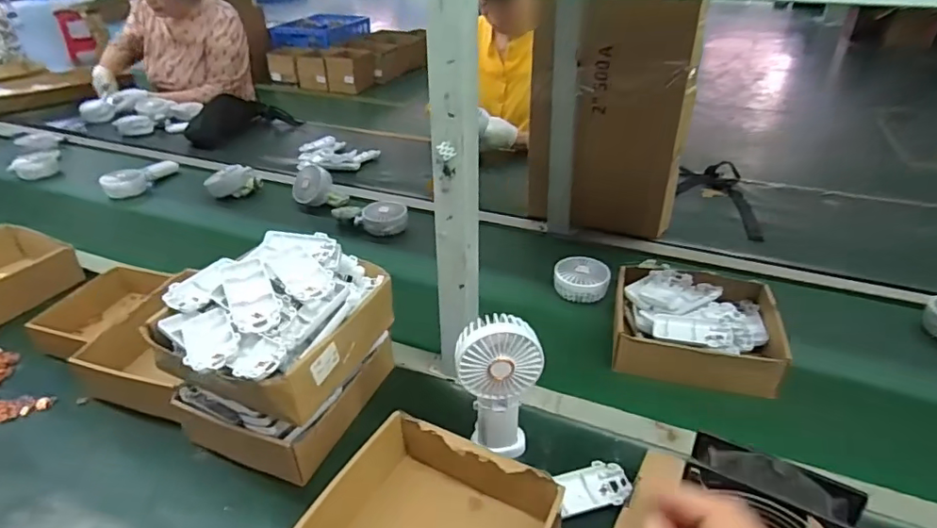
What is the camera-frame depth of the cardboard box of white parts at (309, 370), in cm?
61.8
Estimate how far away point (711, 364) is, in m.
0.742
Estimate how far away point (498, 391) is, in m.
0.557
